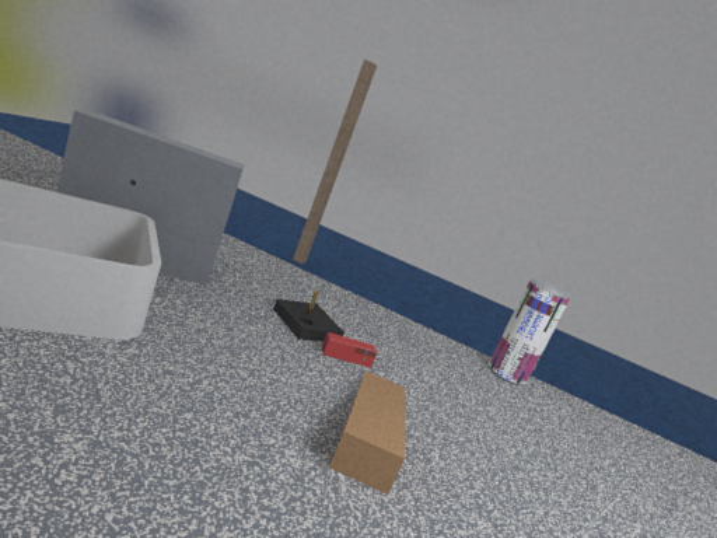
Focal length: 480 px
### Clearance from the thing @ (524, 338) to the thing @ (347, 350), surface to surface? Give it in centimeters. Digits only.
19.9

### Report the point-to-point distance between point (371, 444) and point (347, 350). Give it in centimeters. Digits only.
17.8

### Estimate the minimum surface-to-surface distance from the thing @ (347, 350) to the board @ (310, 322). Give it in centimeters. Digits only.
1.5

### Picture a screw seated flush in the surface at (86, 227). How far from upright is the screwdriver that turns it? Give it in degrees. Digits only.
90

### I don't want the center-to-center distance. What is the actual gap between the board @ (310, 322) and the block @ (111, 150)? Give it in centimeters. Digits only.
8.0

